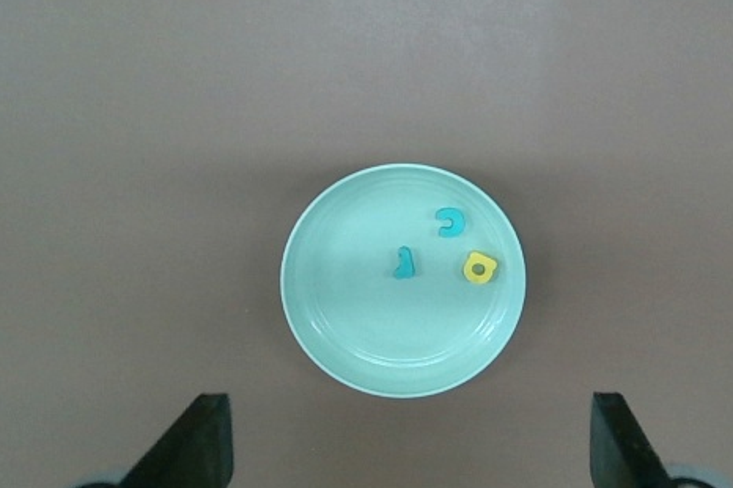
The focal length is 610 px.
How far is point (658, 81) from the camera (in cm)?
50.3
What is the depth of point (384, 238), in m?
0.50
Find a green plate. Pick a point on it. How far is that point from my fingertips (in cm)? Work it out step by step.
Where the fingertips would meet: pixel (413, 406), depth ≈ 16.4 cm
Green plate: pixel (395, 337), depth ≈ 51.8 cm
Forward = object depth - fingertip depth = 51.8 - 16.4 = 35.4 cm
Right of the fingertips ≈ -3.7 cm
Down from the fingertips ≈ 7.5 cm
Total distance = √(forward² + right² + down²) = √(35.4² + (-3.7)² + 7.5²) = 36.4 cm
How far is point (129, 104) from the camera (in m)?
0.48
